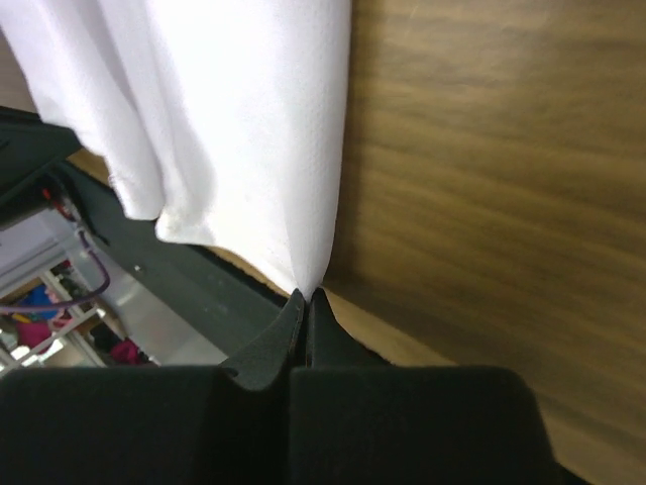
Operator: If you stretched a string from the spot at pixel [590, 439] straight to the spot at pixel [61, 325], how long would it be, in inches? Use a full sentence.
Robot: Measured point to point, the spot at pixel [590, 439] and the spot at pixel [61, 325] are 132.2 in apart.
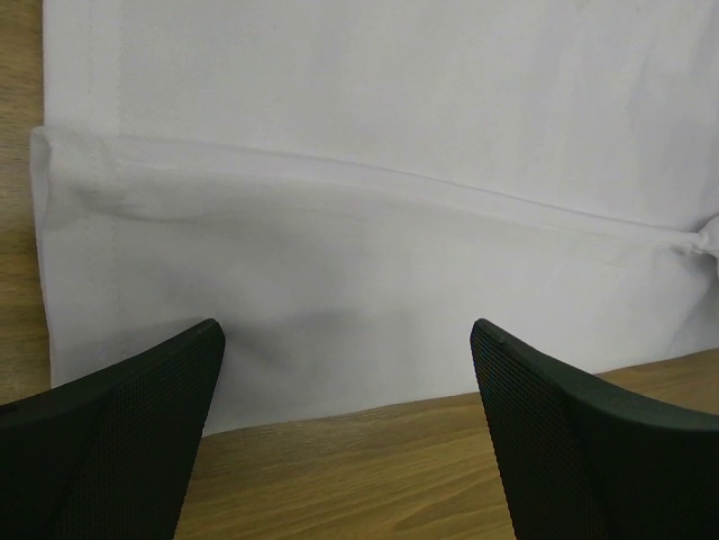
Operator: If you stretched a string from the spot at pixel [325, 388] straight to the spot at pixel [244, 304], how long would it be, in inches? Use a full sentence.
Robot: Measured point to point, the spot at pixel [325, 388] and the spot at pixel [244, 304] are 1.9 in apart.
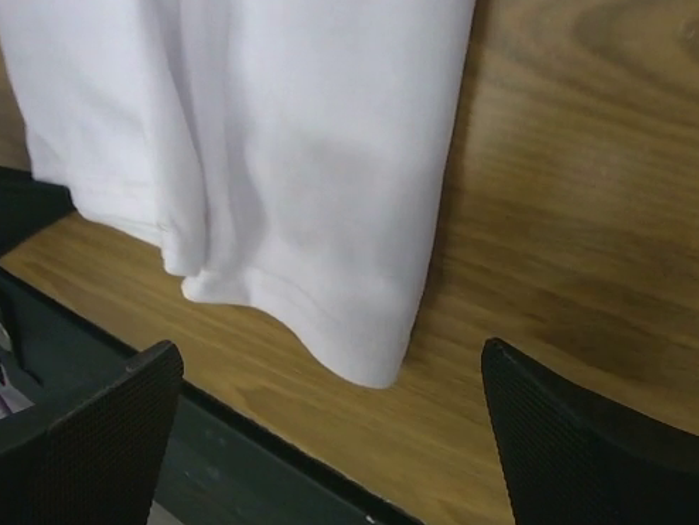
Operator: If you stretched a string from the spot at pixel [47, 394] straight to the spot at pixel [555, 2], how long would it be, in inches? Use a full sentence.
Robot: Measured point to point, the spot at pixel [47, 394] and the spot at pixel [555, 2] are 17.6 in apart.
